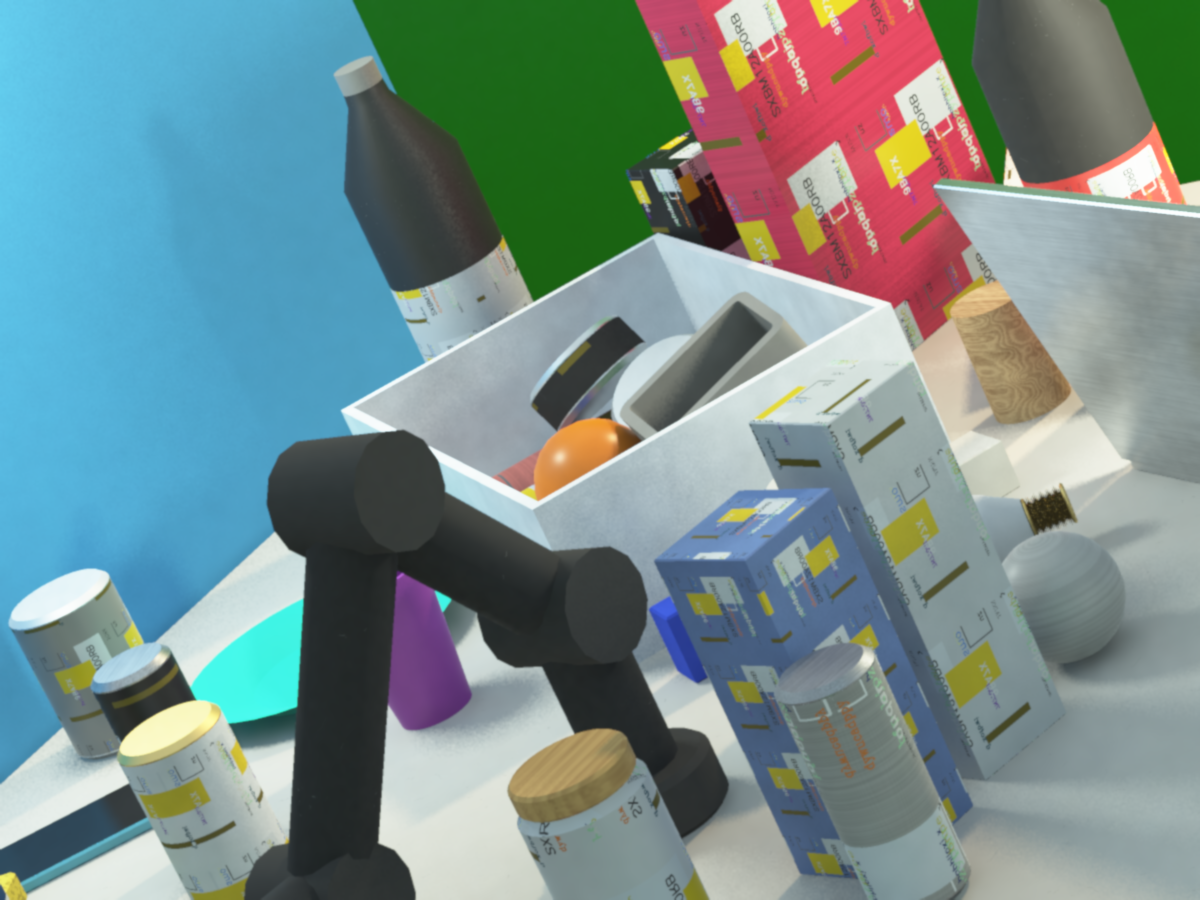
- distance the spot at pixel (x=471, y=400) to the can near (x=586, y=373): 0.14 metres
- nearer item, the jar near (x=600, y=823) vs the can near (x=586, y=373): The jar
- the spot at pixel (x=703, y=12) or the box near (x=919, y=550) farther away: The spot at pixel (x=703, y=12)
- the box near (x=919, y=550) to the jar near (x=600, y=823) dist: 0.23 metres
- camera depth of the spot at pixel (x=918, y=24): 2.70 metres
- camera-to-spot at pixel (x=195, y=334) distance: 2.88 metres
- the spot at pixel (x=628, y=521) distance to camera: 2.36 metres
